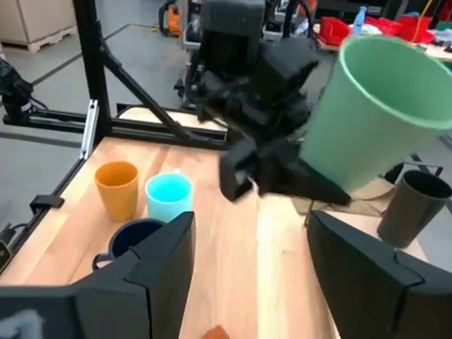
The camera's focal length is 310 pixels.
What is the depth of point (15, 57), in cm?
341.4
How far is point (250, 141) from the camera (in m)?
0.257
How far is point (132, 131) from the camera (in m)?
0.828
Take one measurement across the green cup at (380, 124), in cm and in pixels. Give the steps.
Real size: about 11.1 cm
Edges: (344, 190), (422, 51)
Size in pixels = sqrt((422 - 344)^2 + (190 - 51)^2) = 159 px
